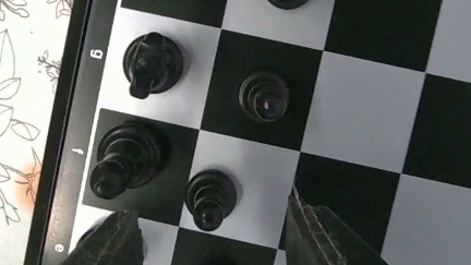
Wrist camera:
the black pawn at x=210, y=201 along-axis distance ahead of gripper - 3 centimeters
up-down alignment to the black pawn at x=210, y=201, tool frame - down 2 centimeters
